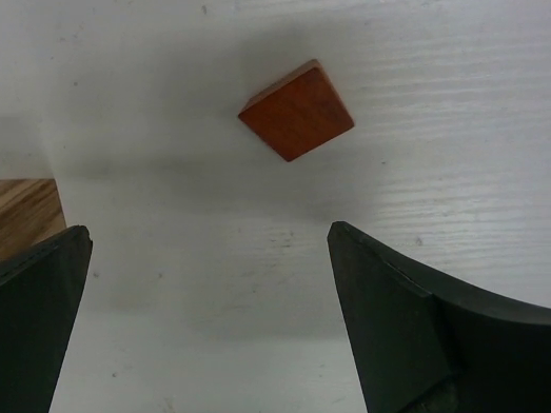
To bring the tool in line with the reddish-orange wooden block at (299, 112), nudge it right.
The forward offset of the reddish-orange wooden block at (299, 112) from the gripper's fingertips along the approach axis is 1.0 inches.
